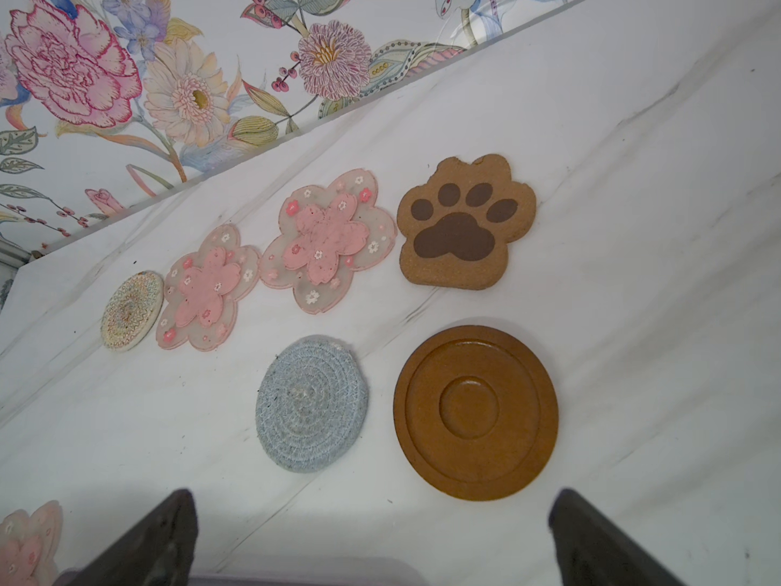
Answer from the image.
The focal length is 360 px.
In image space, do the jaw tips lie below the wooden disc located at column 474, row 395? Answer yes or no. yes
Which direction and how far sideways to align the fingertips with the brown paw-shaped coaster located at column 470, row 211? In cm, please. right 9.0
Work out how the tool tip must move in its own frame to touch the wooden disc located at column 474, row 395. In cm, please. right 7.6 / down 7.8 / forward 13.5
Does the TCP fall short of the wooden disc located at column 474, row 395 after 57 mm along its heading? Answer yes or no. yes
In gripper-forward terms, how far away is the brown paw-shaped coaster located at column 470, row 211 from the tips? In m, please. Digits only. 0.244
